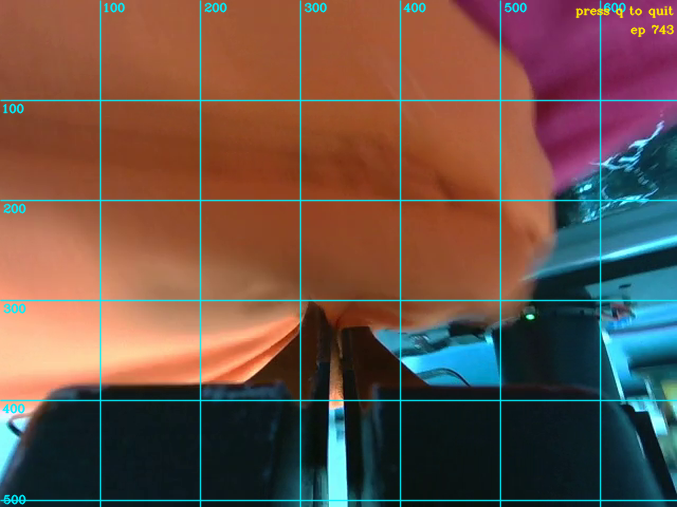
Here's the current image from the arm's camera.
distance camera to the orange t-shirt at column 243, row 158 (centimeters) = 11
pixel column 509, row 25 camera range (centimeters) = 10
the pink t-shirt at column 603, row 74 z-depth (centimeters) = 11
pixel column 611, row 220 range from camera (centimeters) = 19
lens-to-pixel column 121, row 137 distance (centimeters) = 10
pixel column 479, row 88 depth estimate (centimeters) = 10
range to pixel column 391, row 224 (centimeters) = 12
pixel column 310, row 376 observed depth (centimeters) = 8
